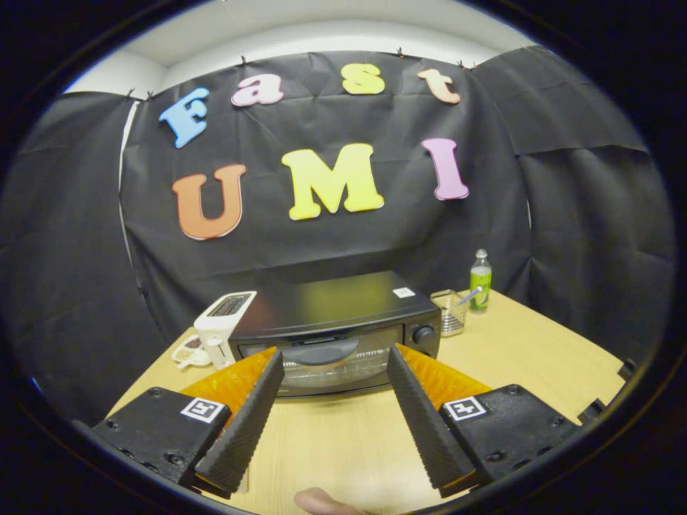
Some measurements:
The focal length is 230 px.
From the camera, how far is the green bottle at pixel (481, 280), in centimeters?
Its depth is about 51.4 cm.

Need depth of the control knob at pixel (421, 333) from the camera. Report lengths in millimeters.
300 mm or so.

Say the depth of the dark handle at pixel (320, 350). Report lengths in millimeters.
Its depth is about 277 mm.

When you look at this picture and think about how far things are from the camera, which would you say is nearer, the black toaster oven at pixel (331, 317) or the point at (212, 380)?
The nearer one is the point at (212, 380).

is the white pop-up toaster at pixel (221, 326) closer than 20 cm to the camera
no

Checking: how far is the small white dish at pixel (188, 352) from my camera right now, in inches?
I'd say 17.8 in.

